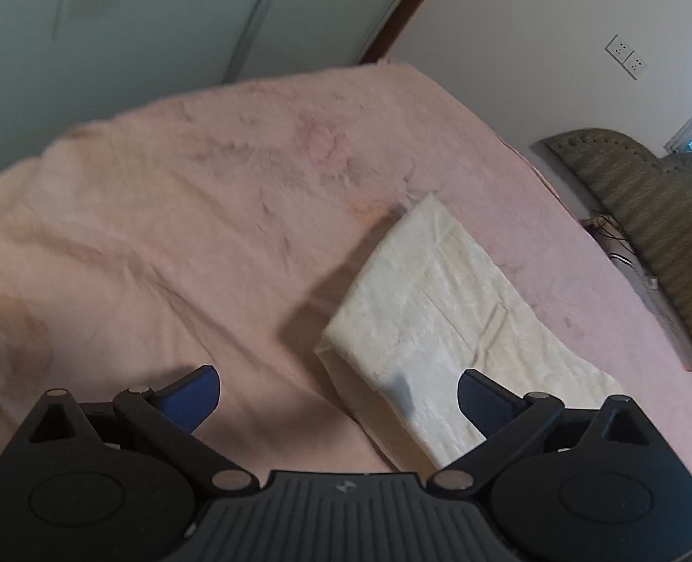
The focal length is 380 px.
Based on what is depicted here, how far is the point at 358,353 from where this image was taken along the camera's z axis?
208 mm

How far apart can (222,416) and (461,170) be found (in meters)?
0.43

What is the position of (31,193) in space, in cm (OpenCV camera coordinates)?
(-20.6, -5.8, 18.1)

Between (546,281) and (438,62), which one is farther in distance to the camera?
(438,62)

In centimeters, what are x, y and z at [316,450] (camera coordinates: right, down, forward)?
(-1.6, 9.3, 19.2)

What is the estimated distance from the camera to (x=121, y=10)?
0.41 meters

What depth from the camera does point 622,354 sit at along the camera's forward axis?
48.6 centimetres

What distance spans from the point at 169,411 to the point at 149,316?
0.10m

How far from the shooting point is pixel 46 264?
0.17 meters

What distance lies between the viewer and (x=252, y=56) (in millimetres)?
848

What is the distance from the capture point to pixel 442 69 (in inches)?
53.32

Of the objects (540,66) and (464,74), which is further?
(464,74)

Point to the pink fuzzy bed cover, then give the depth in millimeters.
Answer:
[155,225], 214 millimeters

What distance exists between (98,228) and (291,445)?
0.560ft

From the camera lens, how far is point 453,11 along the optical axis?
119.1 cm

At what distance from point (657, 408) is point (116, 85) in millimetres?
1148

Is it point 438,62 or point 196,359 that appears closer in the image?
point 196,359

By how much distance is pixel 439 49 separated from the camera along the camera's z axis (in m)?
1.31
